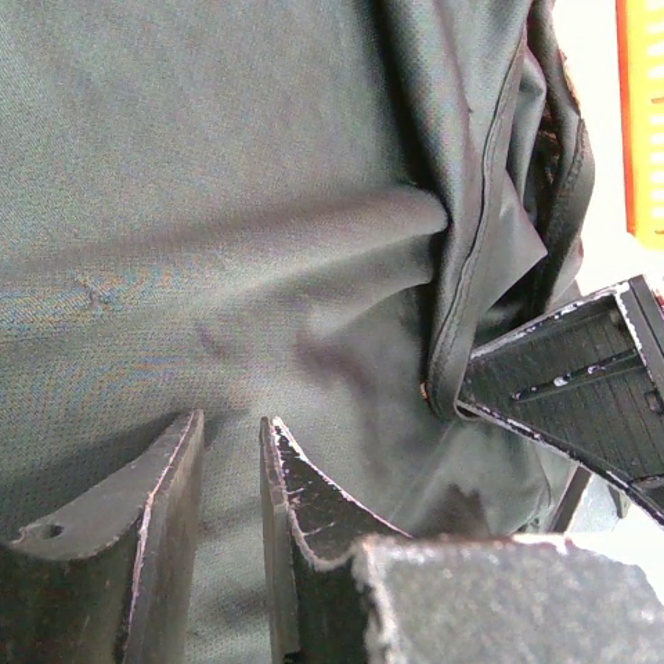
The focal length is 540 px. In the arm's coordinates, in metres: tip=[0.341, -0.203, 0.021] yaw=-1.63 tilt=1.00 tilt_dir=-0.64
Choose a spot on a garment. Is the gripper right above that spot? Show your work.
Garment: pixel (103, 220)
Going straight down, the gripper lands at: (212, 420)
Offset right in the picture ≈ -0.033 m
Offset up in the picture ≈ 0.053 m
Picture right, in the arm's axes = (cos(yaw), sin(yaw)) = (cos(-1.63), sin(-1.63)) = (-0.059, -0.998)
Picture up, in the arm's axes = (-sin(yaw), cos(yaw)) = (0.998, -0.059)
Move = offset right · picture right + offset up · picture up = -0.033 · (-0.059, -0.998) + 0.053 · (0.998, -0.059) = (0.055, 0.030) m
New position = tip + move = (0.341, -0.203) + (0.055, 0.030) = (0.396, -0.173) m
Distance to move = √(0.055² + 0.030²) = 0.063 m
Lined up (within 0.02 m)? 0.063 ≥ 0.02, so no
